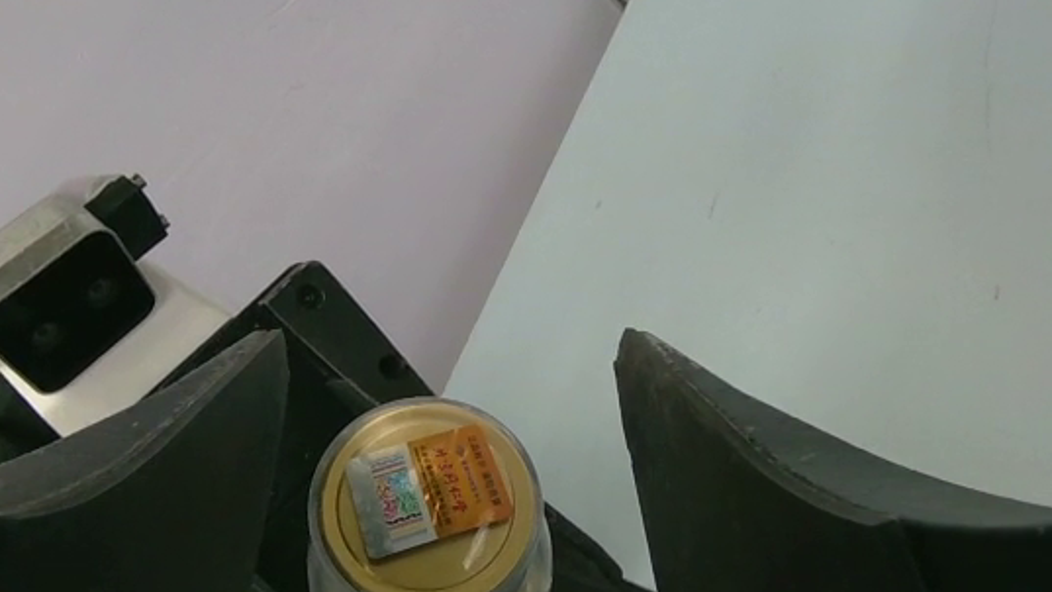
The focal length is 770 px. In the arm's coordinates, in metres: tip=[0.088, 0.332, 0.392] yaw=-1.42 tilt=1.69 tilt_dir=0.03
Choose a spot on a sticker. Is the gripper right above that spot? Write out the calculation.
Sticker: at (424, 493)
Where the gripper would land: below the picture
Error right in the picture ~ -0.006 m
Error up in the picture ~ -0.027 m (measured parallel to the ground, though from here the point appears above the landing spot)
Picture right, in the arm's axes = (cos(yaw), sin(yaw)) = (cos(-1.42), sin(-1.42)) = (0.150, -0.989)
Picture up, in the arm's axes = (-sin(yaw), cos(yaw)) = (0.989, 0.150)
Move = error right * picture right + error up * picture up = -0.006 * (0.150, -0.989) + (-0.027) * (0.989, 0.150) = (-0.028, 0.002) m
Target = tip + move = (0.088, 0.332) + (-0.028, 0.002) = (0.060, 0.334) m
Length of the move = sqrt((-0.028)**2 + 0.002**2) = 0.028 m
Lined up (within 0.02 m)? 0.028 >= 0.02, so no
